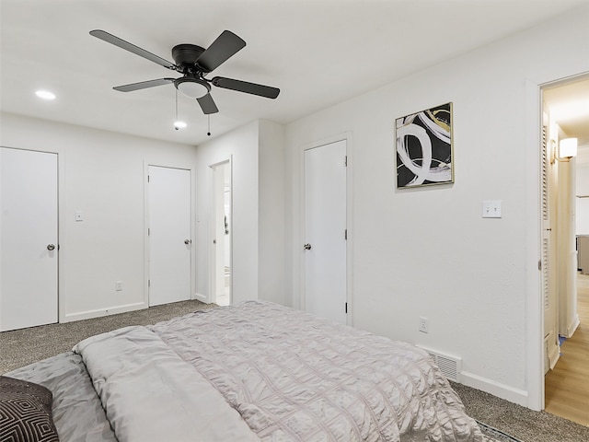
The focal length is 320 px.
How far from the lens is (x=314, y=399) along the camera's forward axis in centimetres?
114

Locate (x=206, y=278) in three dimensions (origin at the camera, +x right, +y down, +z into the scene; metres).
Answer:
(-1.32, 0.86, 4.80)

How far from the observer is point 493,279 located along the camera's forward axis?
2.20 meters

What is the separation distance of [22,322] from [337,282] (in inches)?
141

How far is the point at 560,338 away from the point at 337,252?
2427 mm

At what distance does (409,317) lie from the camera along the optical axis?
8.80 feet

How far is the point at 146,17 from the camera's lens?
1927mm

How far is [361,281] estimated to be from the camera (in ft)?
10.1

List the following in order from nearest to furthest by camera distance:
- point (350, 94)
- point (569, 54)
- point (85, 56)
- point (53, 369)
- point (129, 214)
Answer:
point (53, 369) < point (569, 54) < point (85, 56) < point (350, 94) < point (129, 214)

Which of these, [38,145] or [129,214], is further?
[129,214]

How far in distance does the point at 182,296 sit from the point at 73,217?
185cm

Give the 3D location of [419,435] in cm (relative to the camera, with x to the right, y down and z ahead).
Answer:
(49, 84, 125)

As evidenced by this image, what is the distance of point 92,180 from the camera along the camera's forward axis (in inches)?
162

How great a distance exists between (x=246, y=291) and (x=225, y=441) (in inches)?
121

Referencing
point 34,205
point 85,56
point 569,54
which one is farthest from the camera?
point 34,205

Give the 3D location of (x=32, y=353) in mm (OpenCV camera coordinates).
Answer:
(-2421, 1221, 2955)

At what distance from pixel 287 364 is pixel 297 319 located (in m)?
0.62

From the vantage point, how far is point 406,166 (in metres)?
2.70

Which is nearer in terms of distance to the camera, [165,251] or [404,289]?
[404,289]

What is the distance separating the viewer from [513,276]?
2.11 m

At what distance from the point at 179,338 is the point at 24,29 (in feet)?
7.21

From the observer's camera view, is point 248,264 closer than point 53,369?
No

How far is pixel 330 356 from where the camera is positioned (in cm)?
148
